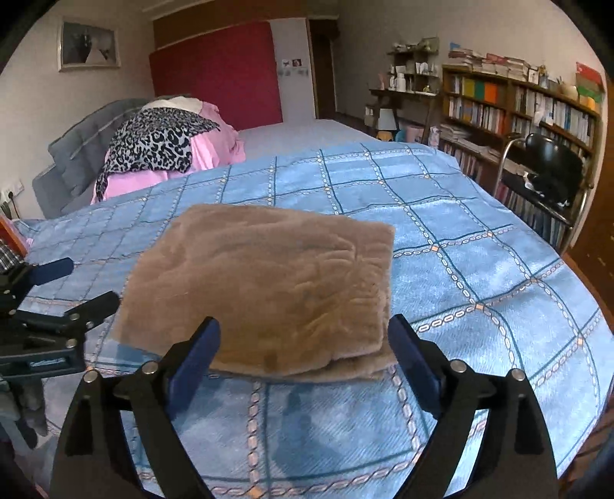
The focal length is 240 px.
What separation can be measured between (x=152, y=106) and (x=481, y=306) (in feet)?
6.713

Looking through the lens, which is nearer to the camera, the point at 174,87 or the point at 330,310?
the point at 330,310

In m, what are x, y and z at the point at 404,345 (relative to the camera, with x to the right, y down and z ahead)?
(0.045, 0.041, 0.093)

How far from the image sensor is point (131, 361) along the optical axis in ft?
0.714

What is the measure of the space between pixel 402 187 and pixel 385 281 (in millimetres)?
355

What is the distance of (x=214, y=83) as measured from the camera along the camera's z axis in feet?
8.190

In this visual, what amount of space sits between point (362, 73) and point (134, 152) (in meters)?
3.964

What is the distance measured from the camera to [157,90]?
91.81 inches

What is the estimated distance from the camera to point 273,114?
293.3cm

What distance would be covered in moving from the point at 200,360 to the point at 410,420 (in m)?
0.170

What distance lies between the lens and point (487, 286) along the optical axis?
243 mm

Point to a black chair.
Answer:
(549, 169)

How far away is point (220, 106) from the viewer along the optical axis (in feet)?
8.865

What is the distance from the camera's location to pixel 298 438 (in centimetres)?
14.7

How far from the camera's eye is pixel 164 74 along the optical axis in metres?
2.216

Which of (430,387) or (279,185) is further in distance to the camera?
(279,185)

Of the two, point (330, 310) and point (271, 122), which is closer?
point (330, 310)

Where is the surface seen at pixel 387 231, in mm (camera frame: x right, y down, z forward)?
(91, -24, 244)
